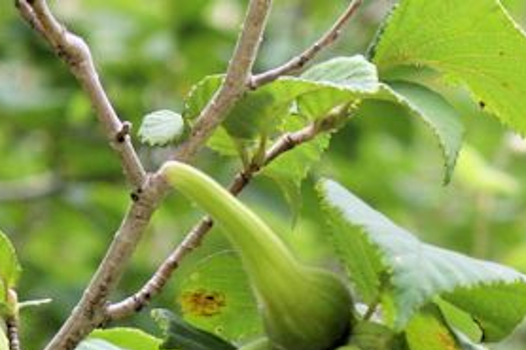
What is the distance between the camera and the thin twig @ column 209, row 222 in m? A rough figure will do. 0.41 m
